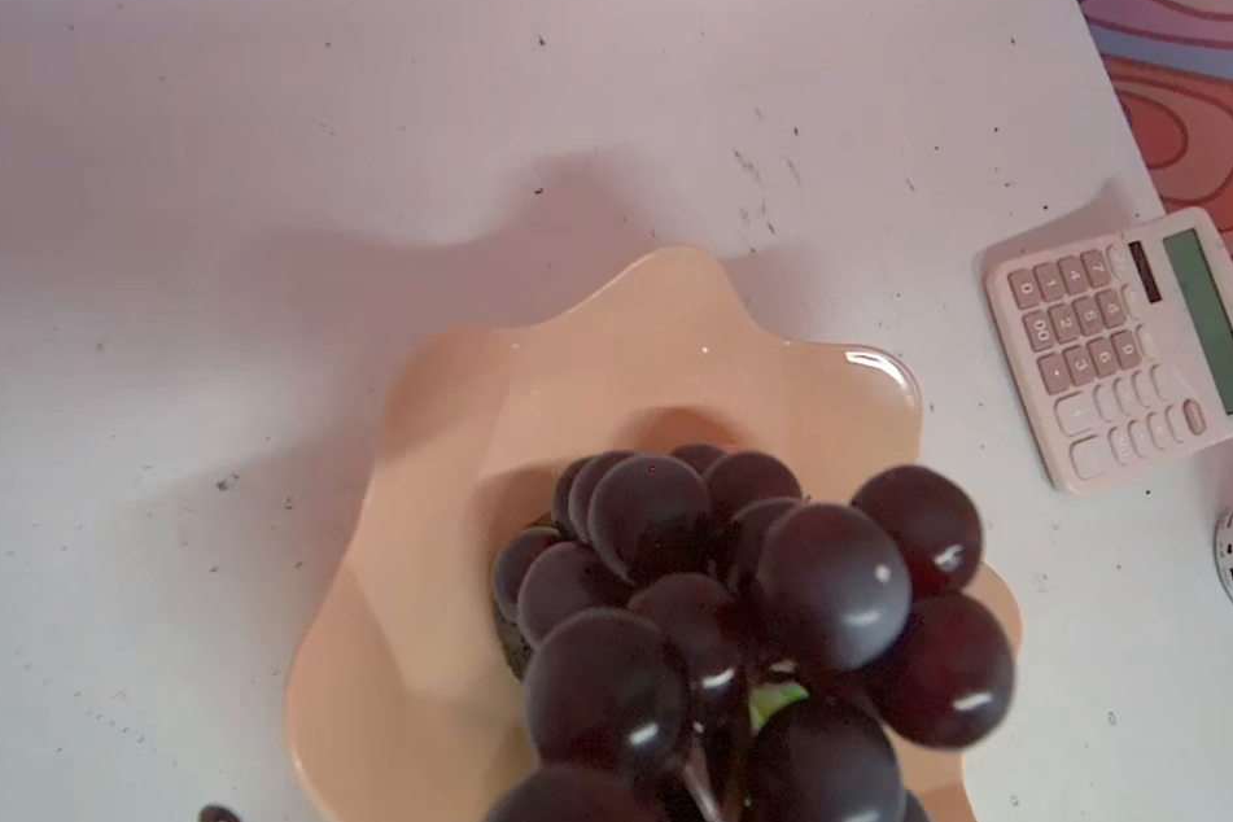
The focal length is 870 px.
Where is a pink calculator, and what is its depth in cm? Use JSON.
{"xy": [1145, 379], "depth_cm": 46.9}
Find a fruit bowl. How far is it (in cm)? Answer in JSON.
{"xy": [652, 368], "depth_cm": 32.9}
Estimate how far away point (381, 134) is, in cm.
33.8
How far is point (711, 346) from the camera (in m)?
0.329
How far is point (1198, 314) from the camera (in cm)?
48.4
